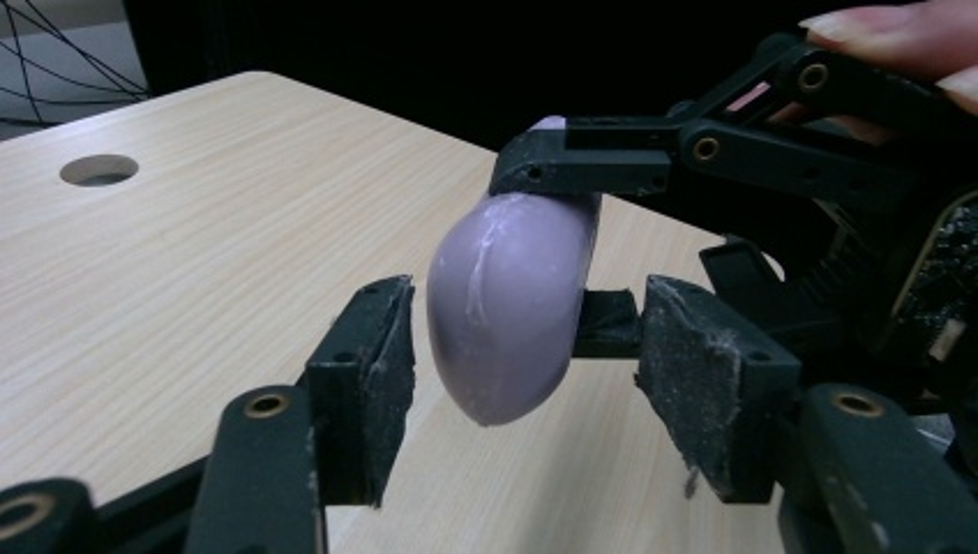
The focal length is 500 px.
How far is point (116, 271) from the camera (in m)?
0.307
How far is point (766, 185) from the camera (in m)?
0.112
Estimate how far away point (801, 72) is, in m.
0.100
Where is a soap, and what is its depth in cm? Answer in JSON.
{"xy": [508, 303], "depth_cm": 10.7}
